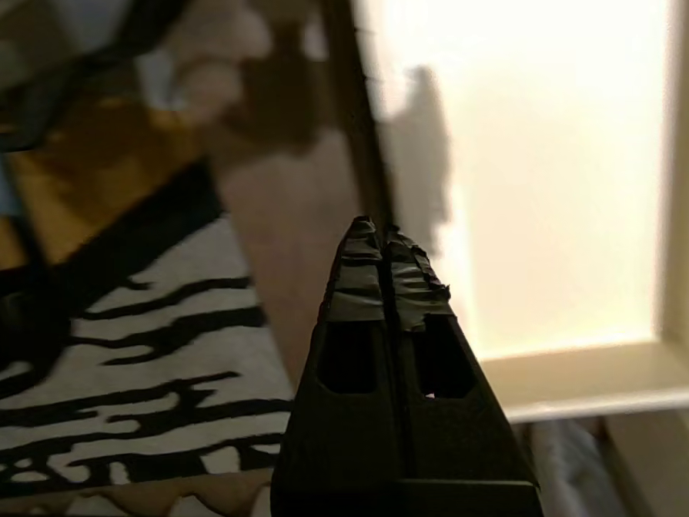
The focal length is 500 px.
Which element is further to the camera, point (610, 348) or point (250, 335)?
point (250, 335)

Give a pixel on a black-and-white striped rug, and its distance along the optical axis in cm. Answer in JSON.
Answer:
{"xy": [144, 387], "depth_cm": 86.9}

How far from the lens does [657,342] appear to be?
0.39 m

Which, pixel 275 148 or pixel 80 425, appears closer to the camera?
pixel 275 148

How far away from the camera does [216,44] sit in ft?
2.04

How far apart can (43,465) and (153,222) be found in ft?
2.04

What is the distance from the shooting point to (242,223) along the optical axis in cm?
72.8

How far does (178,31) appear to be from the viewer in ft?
2.02

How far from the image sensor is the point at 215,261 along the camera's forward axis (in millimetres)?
754

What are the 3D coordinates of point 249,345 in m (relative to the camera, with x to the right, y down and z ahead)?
(-0.156, 0.144, 0.820)

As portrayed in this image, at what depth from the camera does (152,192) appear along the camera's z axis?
0.71m

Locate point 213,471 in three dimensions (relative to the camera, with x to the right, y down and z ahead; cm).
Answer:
(-25.4, 41.4, 95.5)

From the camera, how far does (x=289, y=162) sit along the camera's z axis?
68.6 centimetres

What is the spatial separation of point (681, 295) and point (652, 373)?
2.40 inches

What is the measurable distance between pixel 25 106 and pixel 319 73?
334 millimetres

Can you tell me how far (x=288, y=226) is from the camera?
728mm

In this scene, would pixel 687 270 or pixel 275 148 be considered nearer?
pixel 687 270

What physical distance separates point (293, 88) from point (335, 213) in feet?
0.59
